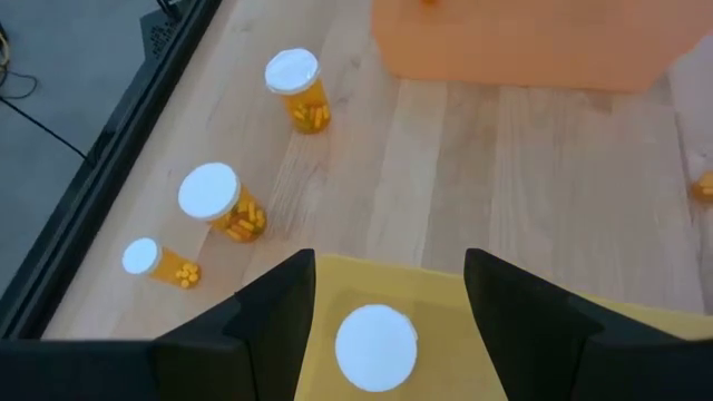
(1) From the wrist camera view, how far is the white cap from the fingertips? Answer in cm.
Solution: 10.2 centimeters
